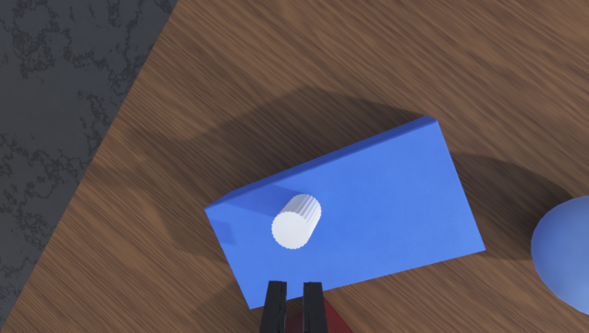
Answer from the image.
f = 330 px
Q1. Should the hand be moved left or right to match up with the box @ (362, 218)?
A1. Right!

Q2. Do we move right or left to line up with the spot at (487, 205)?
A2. Easy: right.

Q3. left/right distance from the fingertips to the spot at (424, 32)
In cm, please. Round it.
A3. Close to 7cm to the right.

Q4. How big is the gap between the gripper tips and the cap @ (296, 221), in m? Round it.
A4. Something like 0.03m.

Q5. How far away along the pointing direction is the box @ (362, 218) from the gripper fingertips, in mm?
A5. 29mm along the approach axis.

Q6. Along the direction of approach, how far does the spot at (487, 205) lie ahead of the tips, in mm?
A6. 51mm ahead.

